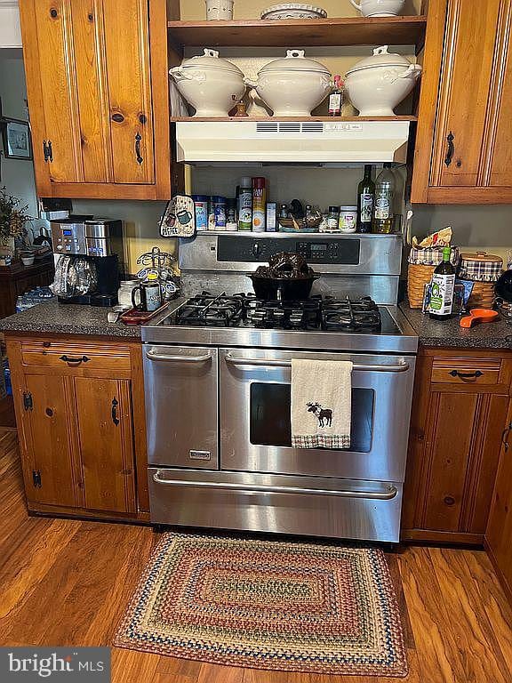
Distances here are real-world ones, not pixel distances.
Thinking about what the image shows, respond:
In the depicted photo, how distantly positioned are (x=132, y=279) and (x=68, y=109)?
793mm

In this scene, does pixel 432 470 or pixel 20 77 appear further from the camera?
pixel 20 77

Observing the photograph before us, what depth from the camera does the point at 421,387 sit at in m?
2.03

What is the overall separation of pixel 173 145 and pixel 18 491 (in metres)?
1.76

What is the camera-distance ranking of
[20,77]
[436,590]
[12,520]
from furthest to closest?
[20,77]
[12,520]
[436,590]

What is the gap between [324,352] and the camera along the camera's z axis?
6.51 ft

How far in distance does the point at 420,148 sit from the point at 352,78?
380mm

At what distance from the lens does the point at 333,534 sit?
7.17ft

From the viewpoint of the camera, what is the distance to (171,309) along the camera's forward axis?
232 cm

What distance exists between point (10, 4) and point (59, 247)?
45.8 inches

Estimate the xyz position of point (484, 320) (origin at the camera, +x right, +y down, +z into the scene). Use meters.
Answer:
(0.89, -0.08, 2.12)

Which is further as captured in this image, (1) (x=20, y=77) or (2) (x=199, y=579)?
(1) (x=20, y=77)

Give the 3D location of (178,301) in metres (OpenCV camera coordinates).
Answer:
(-0.35, -0.18, 2.46)

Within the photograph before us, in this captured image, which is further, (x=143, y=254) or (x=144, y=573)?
(x=143, y=254)

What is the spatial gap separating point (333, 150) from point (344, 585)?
65.1 inches

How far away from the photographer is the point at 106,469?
2271mm

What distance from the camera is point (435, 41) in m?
2.01

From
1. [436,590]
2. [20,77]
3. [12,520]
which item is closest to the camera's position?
[436,590]

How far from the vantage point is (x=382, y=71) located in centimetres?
206

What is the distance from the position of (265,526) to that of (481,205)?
1.69m

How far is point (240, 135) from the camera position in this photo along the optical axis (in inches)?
85.9

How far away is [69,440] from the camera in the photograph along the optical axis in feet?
7.42

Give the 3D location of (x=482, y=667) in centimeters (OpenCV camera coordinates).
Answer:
(70, 101, 169)
